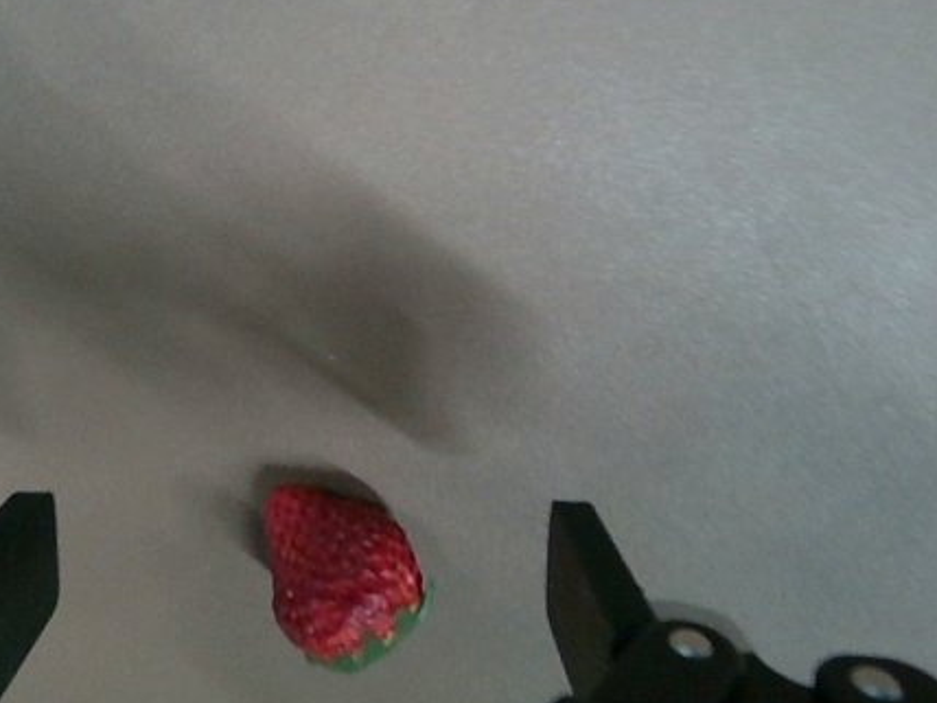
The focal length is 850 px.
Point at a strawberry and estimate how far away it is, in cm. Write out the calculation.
Location: (346, 579)
Endpoints: (338, 495), (357, 669)
Apparent span = sqrt((357 - 338)^2 + (669 - 495)^2) = 175 px
Physical span ≈ 3.6 cm
Depth = focal length * physical span / apparent span = 850 * 3.6 / 175 = 17.5 cm
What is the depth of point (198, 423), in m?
0.18
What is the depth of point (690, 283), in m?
0.17
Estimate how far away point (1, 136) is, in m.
0.17
